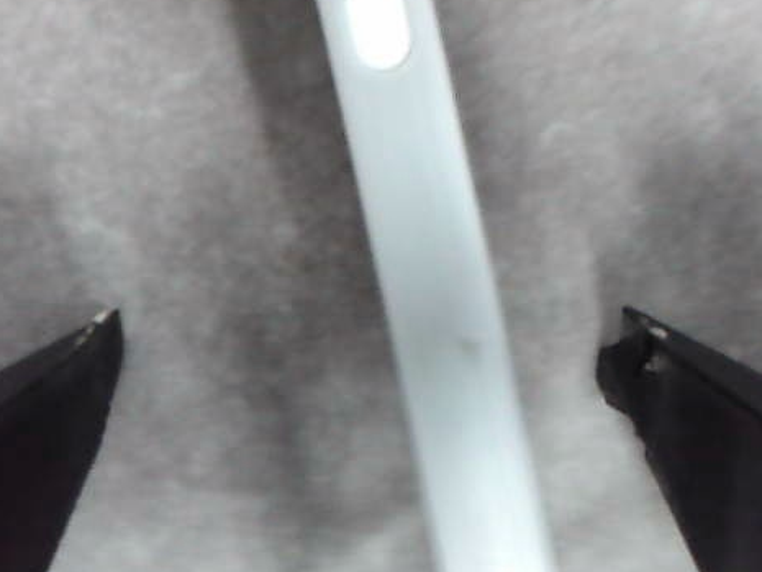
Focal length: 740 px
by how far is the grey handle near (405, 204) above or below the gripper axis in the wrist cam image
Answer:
up by 2.5 cm
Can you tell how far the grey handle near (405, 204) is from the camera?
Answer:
12.4 cm
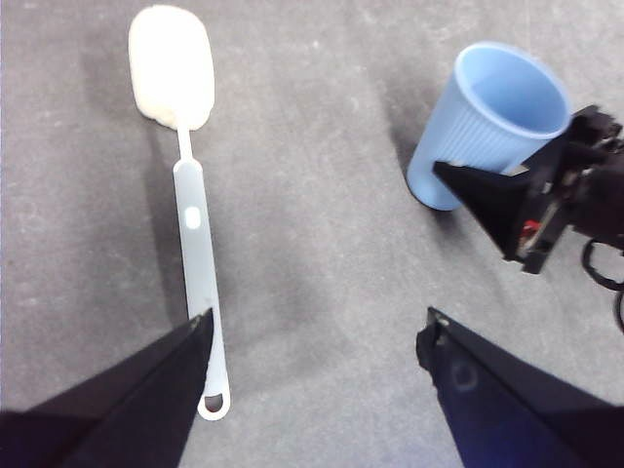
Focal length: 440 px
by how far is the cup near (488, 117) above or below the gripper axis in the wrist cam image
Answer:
up by 4.3 cm
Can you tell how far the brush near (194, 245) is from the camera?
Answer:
28.4 cm
